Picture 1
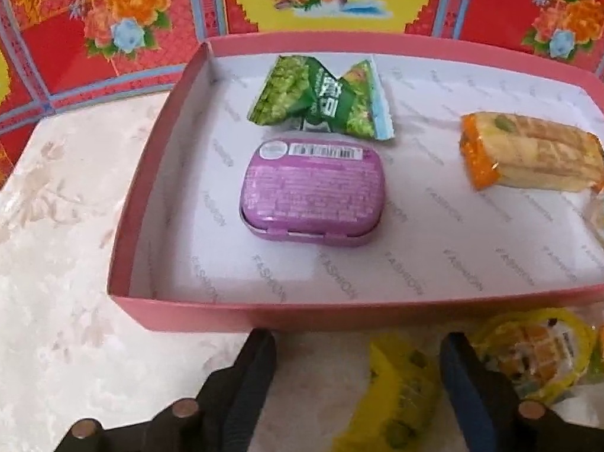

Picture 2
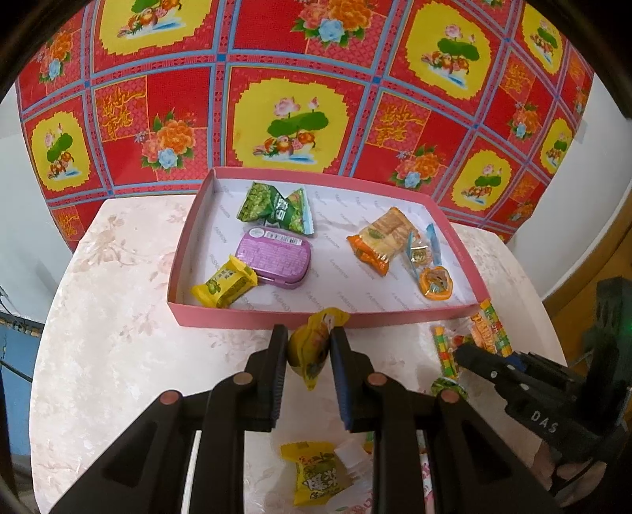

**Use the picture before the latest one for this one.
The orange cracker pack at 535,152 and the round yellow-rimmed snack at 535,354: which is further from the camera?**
the orange cracker pack

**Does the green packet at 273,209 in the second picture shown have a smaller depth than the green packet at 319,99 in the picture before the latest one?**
nope

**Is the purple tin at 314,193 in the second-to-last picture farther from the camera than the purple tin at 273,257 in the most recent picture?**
nope

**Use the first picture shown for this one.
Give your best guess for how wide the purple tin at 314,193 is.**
about 59 millimetres

